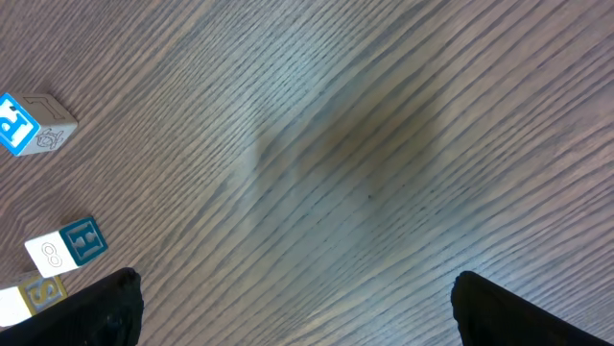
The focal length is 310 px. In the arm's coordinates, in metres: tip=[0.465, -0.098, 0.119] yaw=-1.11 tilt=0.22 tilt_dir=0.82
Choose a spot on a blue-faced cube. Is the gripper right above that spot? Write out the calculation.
Blue-faced cube: pixel (36, 123)
Spot straight below the gripper: (319, 182)
Error right in the picture ≈ -0.186 m
Error up in the picture ≈ 0.040 m
Picture right, in the arm's axes = (cos(yaw), sin(yaw)) = (cos(-1.11), sin(-1.11)) = (0.445, -0.896)
Picture up, in the arm's axes = (-sin(yaw), cos(yaw)) = (0.896, 0.445)
Move = error right × picture right + error up × picture up = -0.186 × (0.445, -0.896) + 0.040 × (0.896, 0.445) = (-0.047, 0.184) m
Goal = tip + move = (0.465, -0.098) + (-0.047, 0.184) = (0.418, 0.086) m
Length of the move = √((-0.047)² + 0.184²) = 0.190 m
Lined up (within 0.02 m)? 0.190 ≥ 0.02, so no
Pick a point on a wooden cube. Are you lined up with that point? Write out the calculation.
Wooden cube: pixel (31, 292)
Spot straight below the gripper: (319, 182)
Error right in the picture ≈ -0.220 m
Error up in the picture ≈ -0.091 m
Picture right, in the arm's axes = (cos(yaw), sin(yaw)) = (cos(-1.11), sin(-1.11)) = (0.445, -0.896)
Picture up, in the arm's axes = (-sin(yaw), cos(yaw)) = (0.896, 0.445)
Move = error right × picture right + error up × picture up = -0.220 × (0.445, -0.896) + (-0.091) × (0.896, 0.445) = (-0.179, 0.157) m
Goal = tip + move = (0.465, -0.098) + (-0.179, 0.157) = (0.286, 0.059) m
Length of the move = √((-0.179)² + 0.157²) = 0.238 m
Lined up (within 0.02 m)? 0.238 ≥ 0.02, so no
